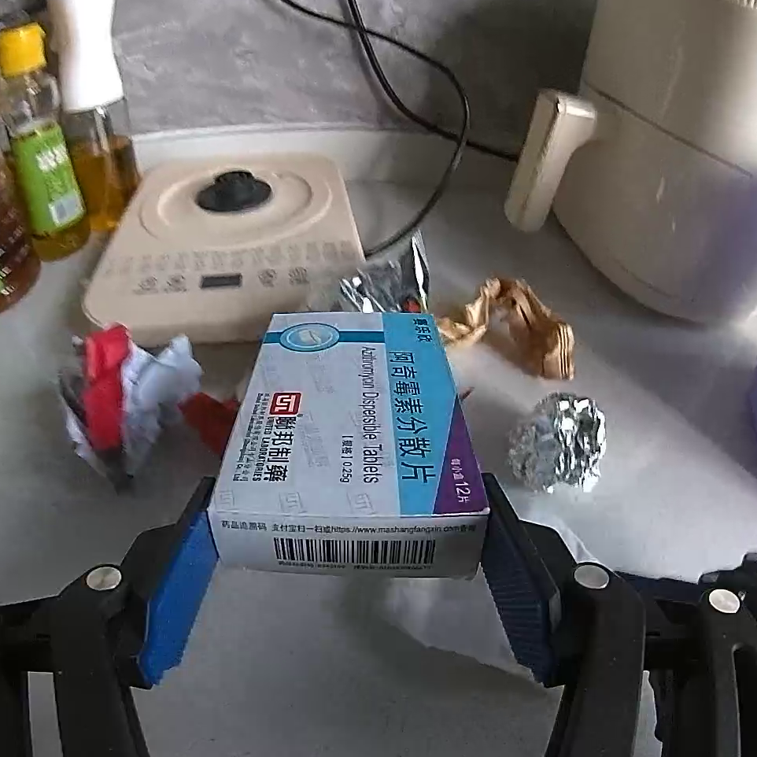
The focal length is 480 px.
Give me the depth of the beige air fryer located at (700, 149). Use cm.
21.9 centimeters
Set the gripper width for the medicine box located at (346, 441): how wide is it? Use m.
0.062 meters
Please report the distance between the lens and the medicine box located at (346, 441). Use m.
0.121 meters
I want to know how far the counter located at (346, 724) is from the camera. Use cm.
14.0 centimeters
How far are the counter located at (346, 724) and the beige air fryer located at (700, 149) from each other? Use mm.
355 millimeters
